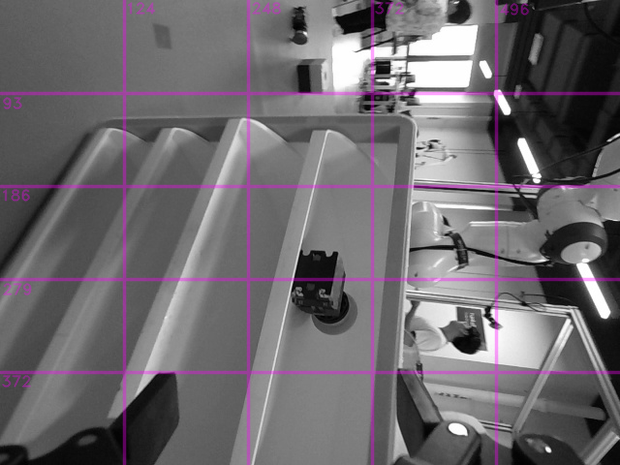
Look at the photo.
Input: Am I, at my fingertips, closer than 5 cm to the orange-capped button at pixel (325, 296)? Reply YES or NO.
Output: NO.
